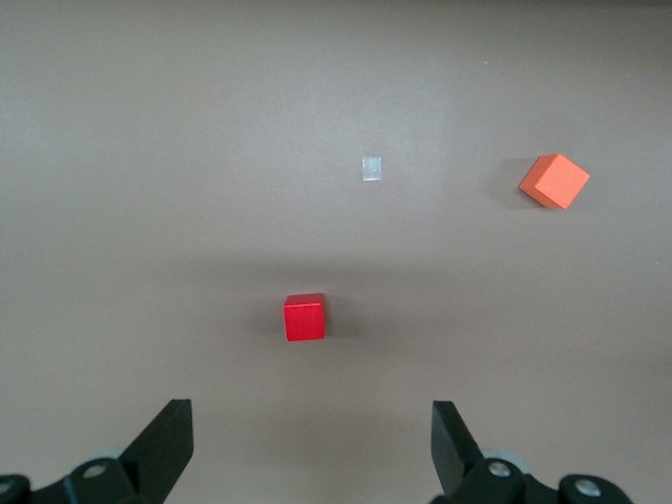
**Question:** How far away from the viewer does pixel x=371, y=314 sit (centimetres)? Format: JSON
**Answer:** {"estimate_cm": 56.8}

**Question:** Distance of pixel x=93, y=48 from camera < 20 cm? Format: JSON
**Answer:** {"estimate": false}

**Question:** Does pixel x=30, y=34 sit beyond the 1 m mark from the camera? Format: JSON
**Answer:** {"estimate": false}

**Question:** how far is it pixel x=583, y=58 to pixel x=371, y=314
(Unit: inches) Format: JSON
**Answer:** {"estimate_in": 16.9}

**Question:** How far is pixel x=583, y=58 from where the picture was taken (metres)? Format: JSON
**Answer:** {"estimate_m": 0.511}

